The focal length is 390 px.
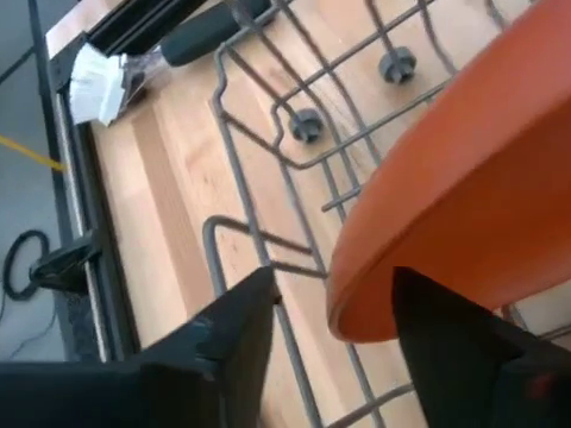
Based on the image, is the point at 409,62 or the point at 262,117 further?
the point at 262,117

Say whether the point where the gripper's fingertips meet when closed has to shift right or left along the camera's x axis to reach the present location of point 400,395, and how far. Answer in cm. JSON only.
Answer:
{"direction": "right", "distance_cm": 5.3}

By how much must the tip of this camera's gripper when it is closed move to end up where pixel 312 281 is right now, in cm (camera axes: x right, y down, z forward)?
(0.4, 2.8, 16.4)

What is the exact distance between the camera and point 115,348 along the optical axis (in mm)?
317

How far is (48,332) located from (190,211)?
153.5 cm

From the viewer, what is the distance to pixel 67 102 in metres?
0.45

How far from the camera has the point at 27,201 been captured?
6.121ft

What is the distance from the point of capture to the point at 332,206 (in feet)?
0.92

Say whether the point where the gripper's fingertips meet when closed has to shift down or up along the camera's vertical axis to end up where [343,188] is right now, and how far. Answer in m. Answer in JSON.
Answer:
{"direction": "up", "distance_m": 0.039}

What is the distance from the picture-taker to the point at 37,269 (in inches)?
14.28

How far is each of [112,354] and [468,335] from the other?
319mm

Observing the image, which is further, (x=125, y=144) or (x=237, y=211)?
(x=125, y=144)

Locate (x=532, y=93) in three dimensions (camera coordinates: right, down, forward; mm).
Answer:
(37, -18, 56)

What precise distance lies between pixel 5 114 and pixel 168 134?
7.615 feet

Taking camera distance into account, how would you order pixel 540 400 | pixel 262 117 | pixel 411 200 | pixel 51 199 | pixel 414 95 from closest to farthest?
pixel 540 400
pixel 411 200
pixel 414 95
pixel 262 117
pixel 51 199

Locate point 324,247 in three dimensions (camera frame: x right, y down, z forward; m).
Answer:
(0.028, 0.024, 0.277)

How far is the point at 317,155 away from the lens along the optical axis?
0.30 m

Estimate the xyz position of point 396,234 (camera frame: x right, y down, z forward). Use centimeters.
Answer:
(2.2, 0.4, 7.6)

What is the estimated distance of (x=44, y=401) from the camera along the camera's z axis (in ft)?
0.12

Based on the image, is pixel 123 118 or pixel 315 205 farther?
pixel 123 118

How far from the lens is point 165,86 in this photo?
415 mm

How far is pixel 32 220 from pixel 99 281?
1755 millimetres

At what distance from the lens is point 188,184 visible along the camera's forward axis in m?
0.36

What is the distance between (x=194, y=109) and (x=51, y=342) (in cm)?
151.6

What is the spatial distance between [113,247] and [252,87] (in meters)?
0.20

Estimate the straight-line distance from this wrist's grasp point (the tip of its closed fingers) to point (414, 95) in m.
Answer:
0.21

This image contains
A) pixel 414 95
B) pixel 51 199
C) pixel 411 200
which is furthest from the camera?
pixel 51 199
